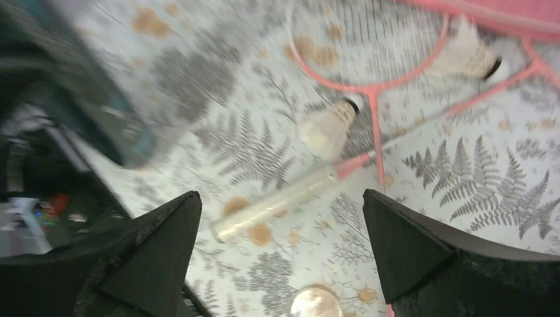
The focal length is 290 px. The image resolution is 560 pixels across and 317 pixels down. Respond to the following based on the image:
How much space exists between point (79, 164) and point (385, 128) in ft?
1.514

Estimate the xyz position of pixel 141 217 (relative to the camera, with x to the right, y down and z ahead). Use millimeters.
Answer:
(-52, 21, 105)

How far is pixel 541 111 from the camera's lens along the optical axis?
0.312 metres

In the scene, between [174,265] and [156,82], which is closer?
[174,265]

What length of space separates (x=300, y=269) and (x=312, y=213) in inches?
2.65

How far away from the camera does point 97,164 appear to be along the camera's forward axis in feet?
1.455

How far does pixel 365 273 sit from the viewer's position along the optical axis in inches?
12.77

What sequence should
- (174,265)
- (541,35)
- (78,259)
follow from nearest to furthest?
1. (78,259)
2. (174,265)
3. (541,35)

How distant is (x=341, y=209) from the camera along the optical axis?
0.344 meters

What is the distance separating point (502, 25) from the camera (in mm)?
313

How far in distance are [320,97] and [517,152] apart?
0.231 m

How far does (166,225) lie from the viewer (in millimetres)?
106

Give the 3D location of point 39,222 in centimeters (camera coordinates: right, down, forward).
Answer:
(-38.7, 9.7, 44.9)

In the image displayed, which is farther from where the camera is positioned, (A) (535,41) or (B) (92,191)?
(B) (92,191)

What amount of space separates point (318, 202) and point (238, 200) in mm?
106

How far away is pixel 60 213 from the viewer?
435 mm

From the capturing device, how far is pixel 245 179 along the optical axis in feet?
1.245

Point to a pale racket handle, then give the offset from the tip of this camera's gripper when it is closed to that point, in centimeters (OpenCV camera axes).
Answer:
(277, 205), offset (-0.5, 3.3, 19.3)
